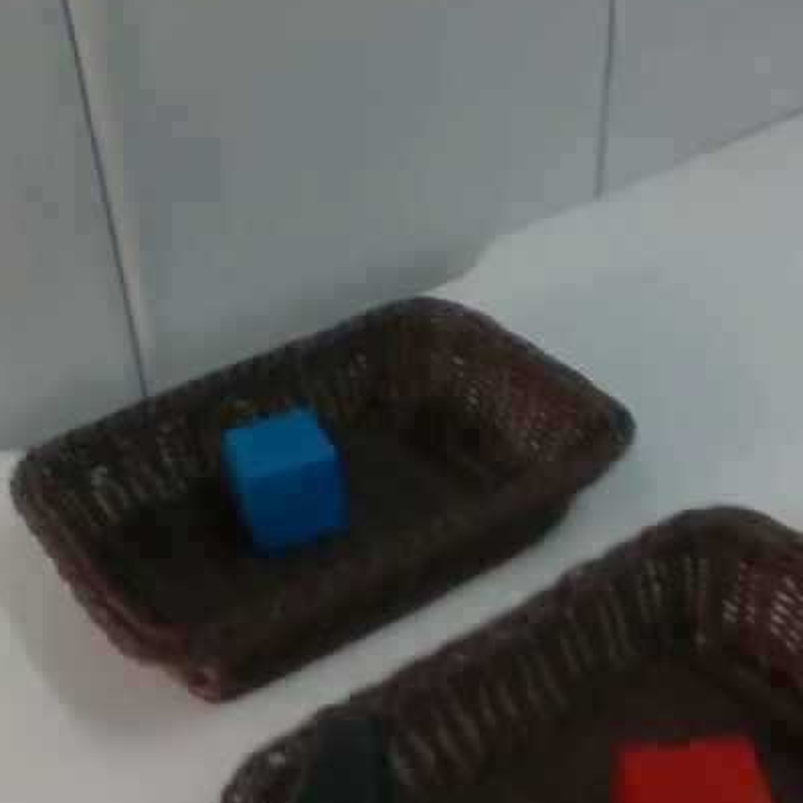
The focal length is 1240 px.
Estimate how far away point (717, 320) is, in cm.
82.1
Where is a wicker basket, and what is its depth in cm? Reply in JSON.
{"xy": [468, 437], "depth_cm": 72.1}
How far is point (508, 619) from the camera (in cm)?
54.3
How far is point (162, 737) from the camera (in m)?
0.587
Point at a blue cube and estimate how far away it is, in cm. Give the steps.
Pixel: (282, 460)
Opposite edges: (270, 419), (305, 540)
Apparent size = √((305 − 270)² + (540 − 419)²) = 126 px
Physical size ≈ 6.6 cm
Distance = focal length × physical size / apparent size = 1240 × 6.6 / 126 = 65.0 cm
